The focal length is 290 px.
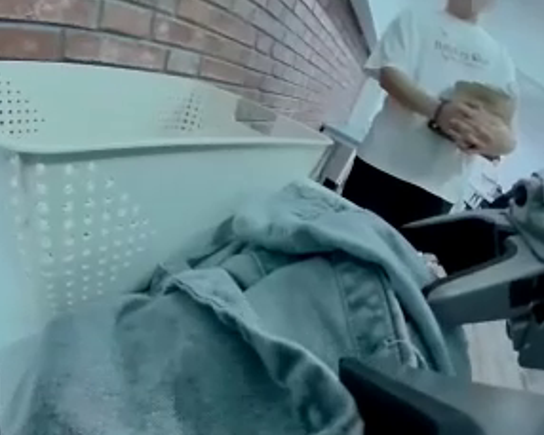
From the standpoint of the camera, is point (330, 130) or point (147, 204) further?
point (330, 130)

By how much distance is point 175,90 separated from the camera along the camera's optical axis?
1.323 ft

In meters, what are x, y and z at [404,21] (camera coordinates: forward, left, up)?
(0.921, -0.494, 0.663)

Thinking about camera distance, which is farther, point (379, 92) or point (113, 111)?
point (379, 92)

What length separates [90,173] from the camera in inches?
4.33

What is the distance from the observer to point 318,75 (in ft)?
4.77

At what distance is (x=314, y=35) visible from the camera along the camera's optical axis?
3.795ft

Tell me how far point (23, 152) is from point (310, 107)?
66.39 inches

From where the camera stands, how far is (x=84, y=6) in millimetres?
312

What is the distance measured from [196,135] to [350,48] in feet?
5.70

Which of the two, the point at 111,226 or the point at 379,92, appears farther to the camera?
the point at 379,92

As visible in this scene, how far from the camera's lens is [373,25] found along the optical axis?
58.35 inches

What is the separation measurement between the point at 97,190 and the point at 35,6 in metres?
0.37

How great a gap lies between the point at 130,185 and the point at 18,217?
0.06 meters

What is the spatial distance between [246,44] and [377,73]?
1.530ft

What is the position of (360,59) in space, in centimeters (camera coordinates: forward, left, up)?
(215.8, -72.8, 119.4)

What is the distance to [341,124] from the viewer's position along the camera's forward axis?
2.52m

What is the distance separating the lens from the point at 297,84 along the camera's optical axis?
4.136 ft

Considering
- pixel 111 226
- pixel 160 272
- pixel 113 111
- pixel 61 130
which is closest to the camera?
pixel 111 226

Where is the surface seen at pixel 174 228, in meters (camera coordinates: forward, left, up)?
(0.182, 0.064, -0.007)

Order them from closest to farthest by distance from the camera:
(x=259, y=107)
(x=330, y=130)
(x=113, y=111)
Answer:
(x=113, y=111)
(x=259, y=107)
(x=330, y=130)

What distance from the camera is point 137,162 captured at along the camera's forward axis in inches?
5.03

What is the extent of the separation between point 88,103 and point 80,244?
0.26m
